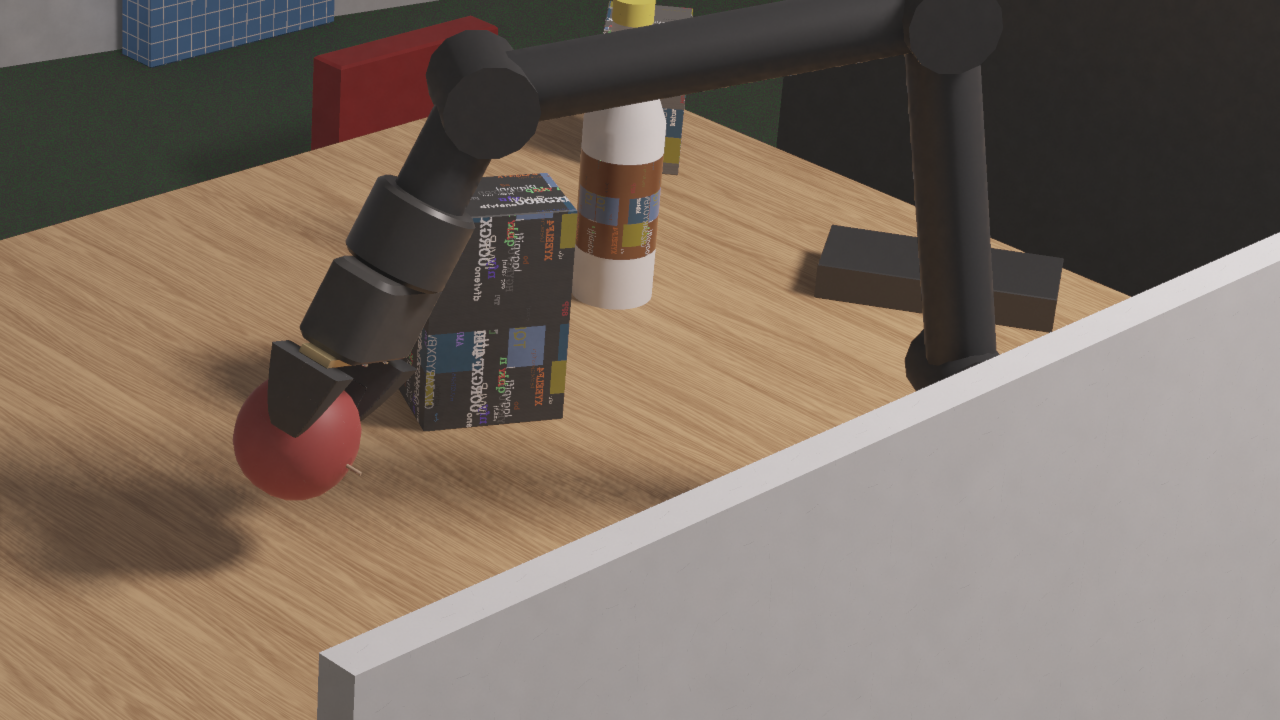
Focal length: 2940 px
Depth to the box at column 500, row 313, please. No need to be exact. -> approximately 195 cm
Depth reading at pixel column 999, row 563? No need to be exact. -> approximately 137 cm
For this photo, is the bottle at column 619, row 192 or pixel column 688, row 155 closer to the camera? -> the bottle at column 619, row 192
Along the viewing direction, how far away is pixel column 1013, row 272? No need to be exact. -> approximately 221 cm
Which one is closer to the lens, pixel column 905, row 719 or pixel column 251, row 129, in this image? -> pixel column 905, row 719
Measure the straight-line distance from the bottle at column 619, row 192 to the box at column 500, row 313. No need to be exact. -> approximately 21 cm
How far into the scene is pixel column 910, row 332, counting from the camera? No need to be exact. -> approximately 217 cm
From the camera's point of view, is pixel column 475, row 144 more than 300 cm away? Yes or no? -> no
